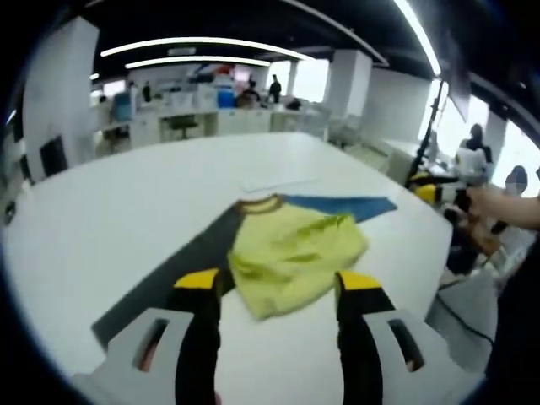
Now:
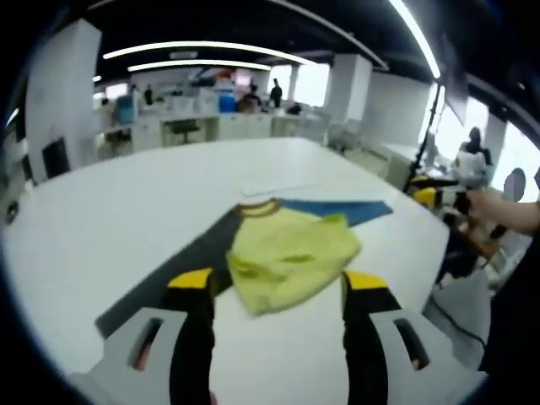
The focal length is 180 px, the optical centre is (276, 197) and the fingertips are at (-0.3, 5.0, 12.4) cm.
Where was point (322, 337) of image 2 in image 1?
[325, 340]
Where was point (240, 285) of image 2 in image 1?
[242, 287]
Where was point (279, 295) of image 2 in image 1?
[285, 297]
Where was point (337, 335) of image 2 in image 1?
[331, 336]
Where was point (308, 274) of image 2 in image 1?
[314, 274]
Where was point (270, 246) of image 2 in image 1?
[273, 245]
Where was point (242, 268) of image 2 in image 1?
[244, 268]
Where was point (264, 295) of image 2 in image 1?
[269, 298]
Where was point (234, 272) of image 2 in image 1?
[235, 273]
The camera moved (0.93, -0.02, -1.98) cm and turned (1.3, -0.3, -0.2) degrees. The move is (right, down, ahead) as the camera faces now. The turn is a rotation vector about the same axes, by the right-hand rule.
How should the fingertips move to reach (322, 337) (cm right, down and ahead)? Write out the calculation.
Match in image 1: (325, 340)
Lens distortion: too large to triangulate
Estimated depth ≈ 22.7 cm
Right of the camera ≈ 7.7 cm
Down from the camera ≈ 23.6 cm
Offset = (right, down, depth) - fingertips = (7.7, 23.6, 22.7) - (-0.3, 5.0, 12.4) = (8.0, 18.6, 10.3) cm
Between the fingers? no
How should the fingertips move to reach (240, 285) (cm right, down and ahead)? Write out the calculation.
Match in image 1: (242, 287)
Lens distortion: small
Without the rotation = (242, 287) rotated by (-1.3, 0.3, 0.2) degrees = (242, 292)
Shift in y = 292 - 285 = 7 px, too small to triangulate
Estimated depth ≈ 28.7 cm
Right of the camera ≈ -6.5 cm
Down from the camera ≈ 15.5 cm
Offset = (right, down, depth) - fingertips = (-6.5, 15.5, 28.7) - (-0.3, 5.0, 12.4) = (-6.2, 10.5, 16.3) cm
Between the fingers? no
